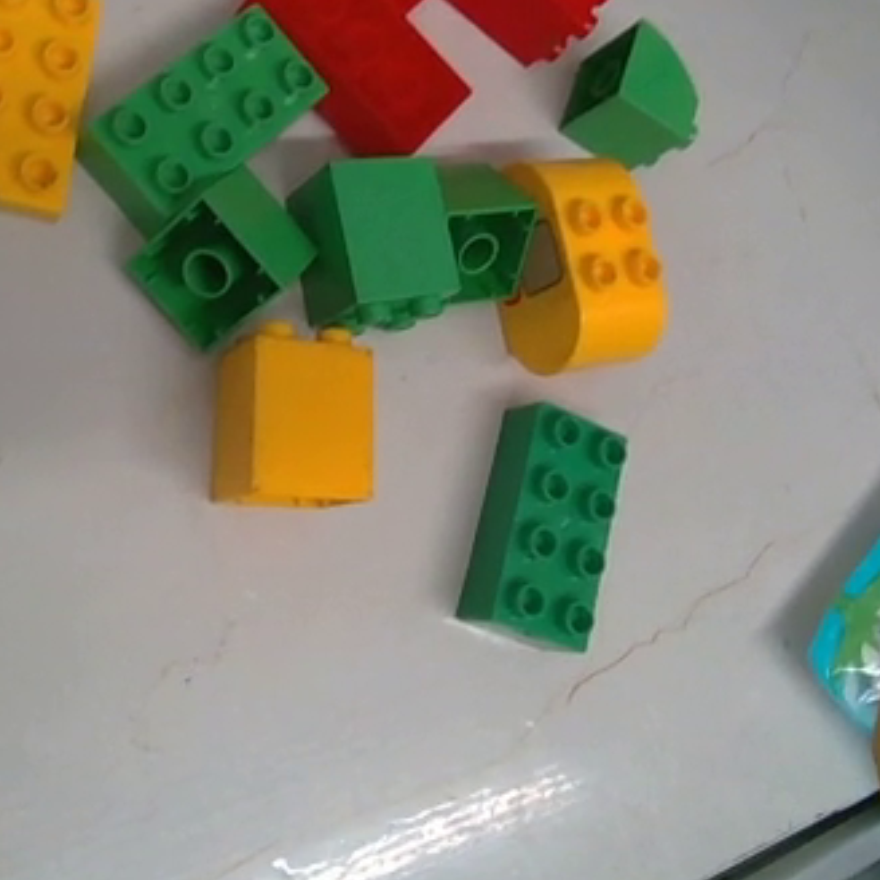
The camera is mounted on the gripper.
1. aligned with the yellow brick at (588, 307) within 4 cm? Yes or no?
no
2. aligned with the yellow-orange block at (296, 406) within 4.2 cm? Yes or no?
no
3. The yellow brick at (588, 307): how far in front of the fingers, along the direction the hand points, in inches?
I'd say 7.6 in.
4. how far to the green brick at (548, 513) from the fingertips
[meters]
Estimated at 0.209 m.
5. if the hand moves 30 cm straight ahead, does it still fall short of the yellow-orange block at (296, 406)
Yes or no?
no
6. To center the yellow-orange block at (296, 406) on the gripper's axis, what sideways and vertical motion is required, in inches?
Go 0.4 in left and 2.3 in down.
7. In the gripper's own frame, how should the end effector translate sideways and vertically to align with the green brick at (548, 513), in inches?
Move 2.3 in right and 4.1 in down.
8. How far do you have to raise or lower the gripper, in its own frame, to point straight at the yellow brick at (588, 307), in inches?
Move 2.1 in down.
